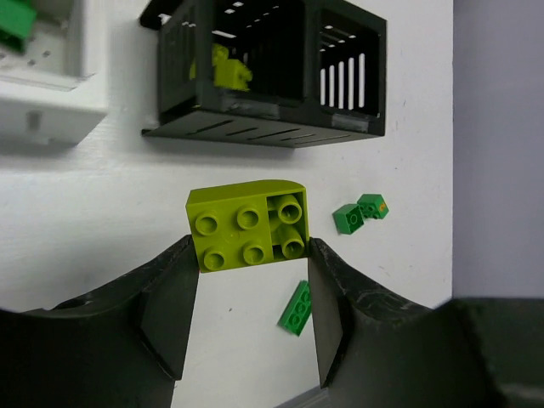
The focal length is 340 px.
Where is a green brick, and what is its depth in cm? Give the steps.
Location: (348, 217)
Opposite edges: (336, 227), (360, 211)
Apparent span = sqrt((360 - 336)^2 + (227 - 211)^2) = 29 px
Real span ≈ 4.1 cm
Distance = focal length * real span / apparent span = 340 * 4.1 / 29 = 48.1 cm
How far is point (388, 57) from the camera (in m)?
0.52
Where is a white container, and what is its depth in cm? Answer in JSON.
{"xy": [53, 87], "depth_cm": 15.8}
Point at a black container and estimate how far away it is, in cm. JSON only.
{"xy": [314, 54], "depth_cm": 25.5}
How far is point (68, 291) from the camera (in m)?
0.28
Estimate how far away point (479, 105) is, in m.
0.65
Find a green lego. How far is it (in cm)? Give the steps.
Location: (246, 224)
Opposite edges: (191, 232), (307, 215)
Apparent span = sqrt((307 - 191)^2 + (232 - 215)^2) = 117 px
Real span ≈ 4.7 cm
Distance = focal length * real span / apparent span = 340 * 4.7 / 117 = 13.7 cm
